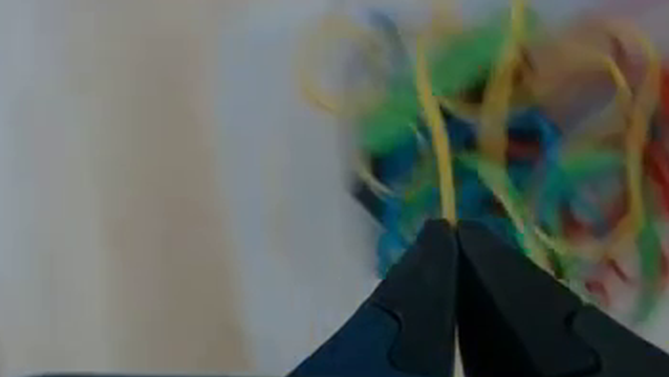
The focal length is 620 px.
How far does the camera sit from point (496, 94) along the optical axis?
237 millimetres

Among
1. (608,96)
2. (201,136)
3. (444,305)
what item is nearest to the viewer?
(444,305)

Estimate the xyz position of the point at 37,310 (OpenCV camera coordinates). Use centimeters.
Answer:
(-16.9, 6.9, 37.0)

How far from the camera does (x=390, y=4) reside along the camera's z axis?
0.255 metres

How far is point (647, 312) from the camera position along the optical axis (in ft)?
0.783

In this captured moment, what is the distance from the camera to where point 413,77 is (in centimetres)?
25.4

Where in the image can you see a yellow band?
(440, 144)

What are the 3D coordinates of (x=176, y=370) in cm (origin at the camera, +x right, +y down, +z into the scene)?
(-8.2, 9.4, 33.8)

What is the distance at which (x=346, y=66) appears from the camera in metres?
0.268

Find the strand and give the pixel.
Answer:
(432, 180)

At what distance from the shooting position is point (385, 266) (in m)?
0.277

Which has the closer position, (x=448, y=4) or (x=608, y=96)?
(x=608, y=96)

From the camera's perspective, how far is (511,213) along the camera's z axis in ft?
0.784

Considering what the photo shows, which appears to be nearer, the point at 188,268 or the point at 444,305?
the point at 444,305

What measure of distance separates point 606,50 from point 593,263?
8.2 cm

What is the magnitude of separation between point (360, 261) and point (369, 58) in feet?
0.299

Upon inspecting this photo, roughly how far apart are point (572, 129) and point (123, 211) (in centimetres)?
22.7

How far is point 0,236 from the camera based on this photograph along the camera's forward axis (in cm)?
37.1

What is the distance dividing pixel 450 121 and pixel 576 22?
2.42 inches
